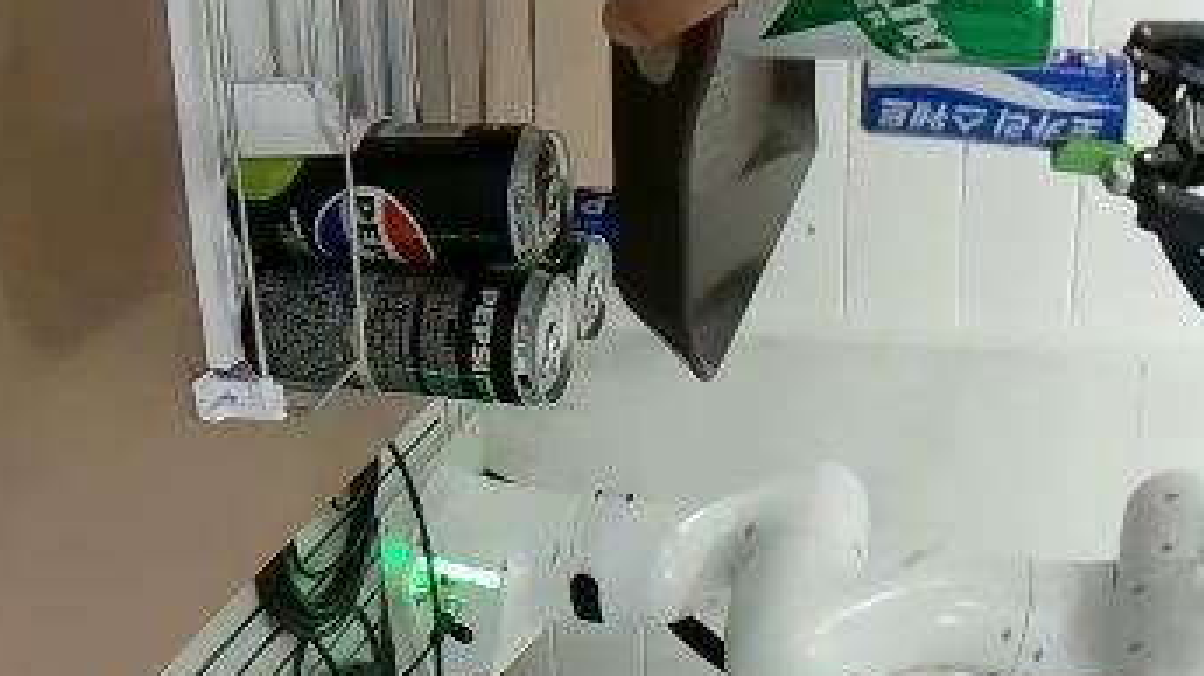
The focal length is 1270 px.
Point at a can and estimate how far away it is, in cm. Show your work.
Location: (442, 190)
Edges: (243, 196), (568, 196)
Apparent span = 568 - 243 = 325 px
Actual span ≈ 13.2 cm
Distance from the camera = focal length * actual span / apparent span = 1270 * 13.2 / 325 = 51.6 cm
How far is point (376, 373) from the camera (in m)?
0.508
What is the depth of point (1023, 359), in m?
1.923
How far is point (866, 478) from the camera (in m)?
2.036
